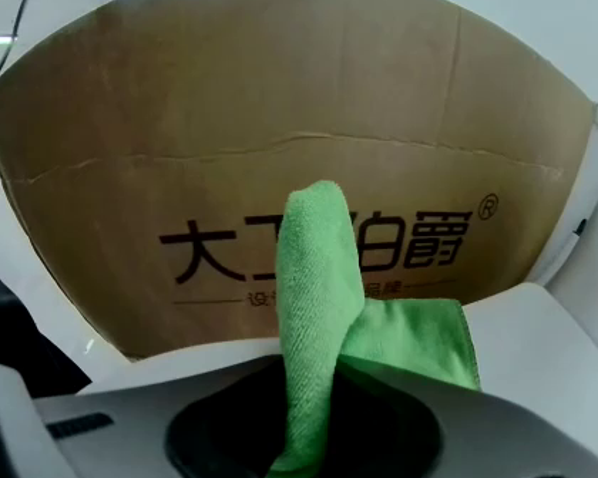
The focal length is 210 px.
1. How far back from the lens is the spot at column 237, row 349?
around 121 mm
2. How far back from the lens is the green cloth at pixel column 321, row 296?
around 93 mm
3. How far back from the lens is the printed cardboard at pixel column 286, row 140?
around 160 mm
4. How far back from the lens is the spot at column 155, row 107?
around 135 mm
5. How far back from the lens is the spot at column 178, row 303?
around 237 mm
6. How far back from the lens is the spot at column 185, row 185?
around 171 mm
